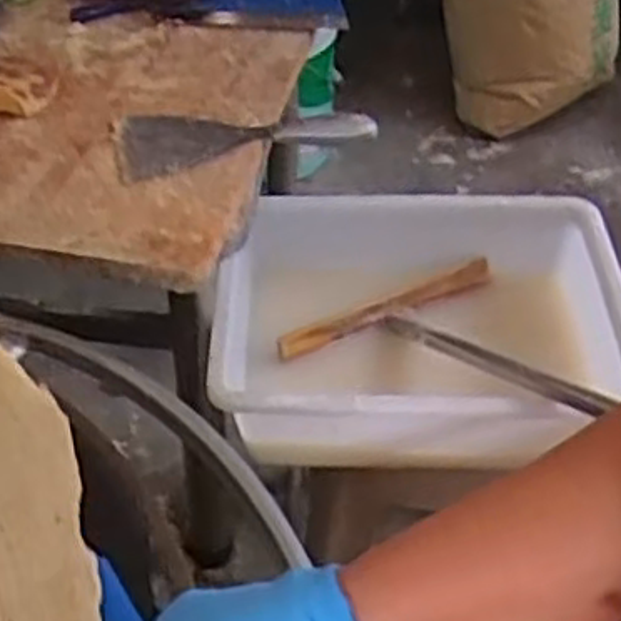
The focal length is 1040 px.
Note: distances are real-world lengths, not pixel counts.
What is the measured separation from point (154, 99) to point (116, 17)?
0.177 meters

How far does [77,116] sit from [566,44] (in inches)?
43.84

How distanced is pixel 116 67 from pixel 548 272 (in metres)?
0.463

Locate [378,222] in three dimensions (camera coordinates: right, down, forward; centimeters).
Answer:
(6.7, -8.8, 103.6)

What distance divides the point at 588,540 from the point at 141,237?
454 millimetres

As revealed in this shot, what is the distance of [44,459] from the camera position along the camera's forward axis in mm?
496

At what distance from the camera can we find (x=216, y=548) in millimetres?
1203

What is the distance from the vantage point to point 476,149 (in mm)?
1863

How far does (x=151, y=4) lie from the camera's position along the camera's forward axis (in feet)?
3.455

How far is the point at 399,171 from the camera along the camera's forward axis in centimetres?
191.4

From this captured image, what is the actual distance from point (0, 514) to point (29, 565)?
0.038 meters

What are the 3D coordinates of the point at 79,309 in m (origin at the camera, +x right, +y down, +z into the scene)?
(-0.225, -0.001, 0.999)

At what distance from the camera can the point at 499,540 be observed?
405mm

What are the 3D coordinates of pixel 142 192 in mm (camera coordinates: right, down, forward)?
(-131, -92, 801)

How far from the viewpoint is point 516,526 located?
405mm

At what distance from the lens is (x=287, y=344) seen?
96.4 cm

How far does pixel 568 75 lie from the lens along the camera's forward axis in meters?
1.810
